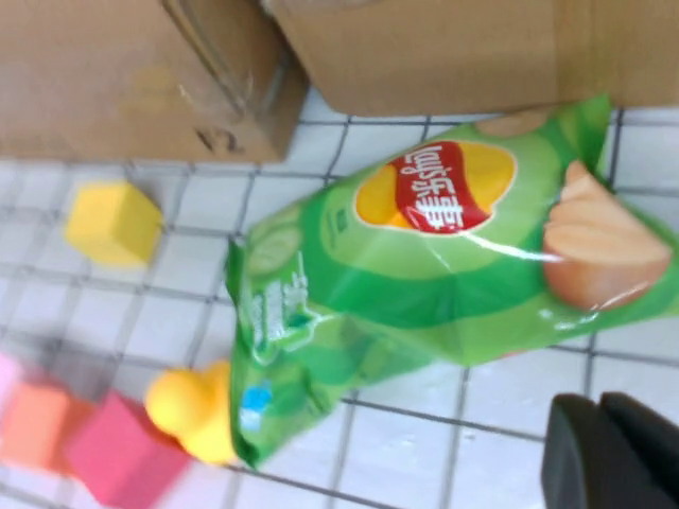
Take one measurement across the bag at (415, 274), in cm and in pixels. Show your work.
Actual size ~ 15.3 cm
Edge pixels: (235, 340), (617, 201)
Size in pixels = sqrt((617 - 235)**2 + (340 - 201)**2) = 407 px
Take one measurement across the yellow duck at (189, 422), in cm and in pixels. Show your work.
Actual size ~ 3.9 cm
Edge pixels: (186, 370), (192, 455)
Size in pixels = sqrt((192 - 186)**2 + (455 - 370)**2) = 85 px
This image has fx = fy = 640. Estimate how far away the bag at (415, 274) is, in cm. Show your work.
Distance = focal length * actual size / size in pixels = 640 * 15.3 / 407 = 24.1 cm
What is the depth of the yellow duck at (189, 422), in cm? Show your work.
Distance = focal length * actual size / size in pixels = 640 * 3.9 / 85 = 29.4 cm
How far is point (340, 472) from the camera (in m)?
0.277
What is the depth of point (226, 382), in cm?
29.6
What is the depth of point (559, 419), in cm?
10.9
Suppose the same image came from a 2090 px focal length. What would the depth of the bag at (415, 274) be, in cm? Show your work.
Distance = focal length * actual size / size in pixels = 2090 * 15.3 / 407 = 78.6 cm
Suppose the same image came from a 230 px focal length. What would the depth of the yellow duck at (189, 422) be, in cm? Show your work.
Distance = focal length * actual size / size in pixels = 230 * 3.9 / 85 = 10.6 cm
